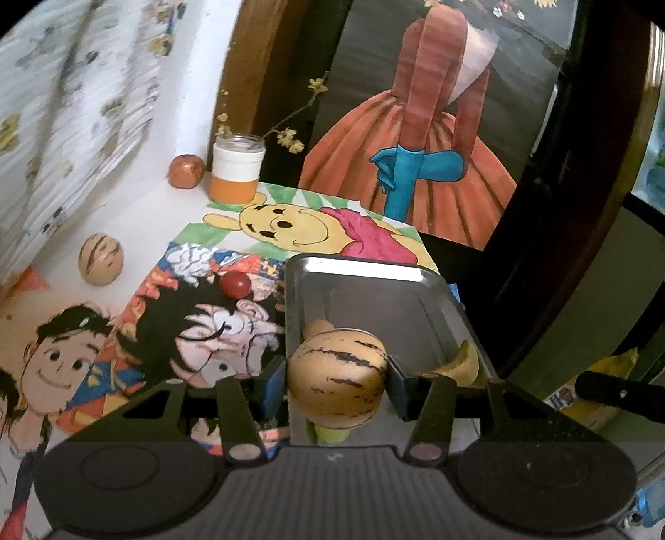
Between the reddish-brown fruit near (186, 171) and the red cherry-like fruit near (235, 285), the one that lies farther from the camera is the reddish-brown fruit.
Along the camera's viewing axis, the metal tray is 37.1 cm out.
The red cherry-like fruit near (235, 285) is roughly 3.2 cm across.
